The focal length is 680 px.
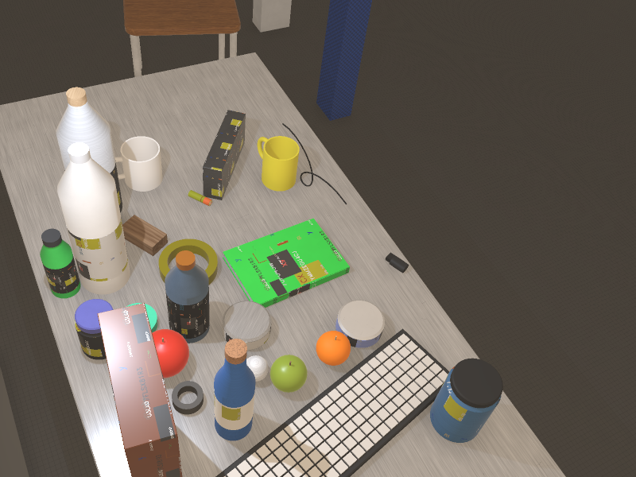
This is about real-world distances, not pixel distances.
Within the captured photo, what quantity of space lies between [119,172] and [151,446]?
31.09 inches

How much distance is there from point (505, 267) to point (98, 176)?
6.202 ft

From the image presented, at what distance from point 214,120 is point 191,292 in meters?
0.601

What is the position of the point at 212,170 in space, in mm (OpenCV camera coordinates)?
(-207, -134, 1336)

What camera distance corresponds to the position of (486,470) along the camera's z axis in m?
1.085

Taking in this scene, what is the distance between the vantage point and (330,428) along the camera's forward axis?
3.561ft

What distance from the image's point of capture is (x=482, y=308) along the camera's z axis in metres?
2.463

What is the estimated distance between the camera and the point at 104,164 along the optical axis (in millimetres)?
1174

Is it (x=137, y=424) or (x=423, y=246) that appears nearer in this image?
(x=137, y=424)

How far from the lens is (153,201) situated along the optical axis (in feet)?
4.512

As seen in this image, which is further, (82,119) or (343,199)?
(343,199)

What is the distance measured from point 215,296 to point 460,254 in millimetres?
1562

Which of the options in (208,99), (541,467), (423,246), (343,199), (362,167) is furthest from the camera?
(362,167)

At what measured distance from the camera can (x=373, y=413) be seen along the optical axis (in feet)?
3.640

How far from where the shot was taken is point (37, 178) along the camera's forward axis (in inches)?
54.37

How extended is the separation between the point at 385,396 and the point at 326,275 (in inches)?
10.31

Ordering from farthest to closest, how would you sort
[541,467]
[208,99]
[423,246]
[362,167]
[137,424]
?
[362,167] → [423,246] → [208,99] → [541,467] → [137,424]

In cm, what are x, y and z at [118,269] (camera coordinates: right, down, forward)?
(-34.9, 5.4, 119.1)

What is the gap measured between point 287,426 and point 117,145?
29.22 inches

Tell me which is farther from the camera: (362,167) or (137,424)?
(362,167)

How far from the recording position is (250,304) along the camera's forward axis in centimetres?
119.7

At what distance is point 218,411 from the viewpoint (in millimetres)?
1014

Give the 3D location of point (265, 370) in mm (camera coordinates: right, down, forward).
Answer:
(-86, 219, 1122)
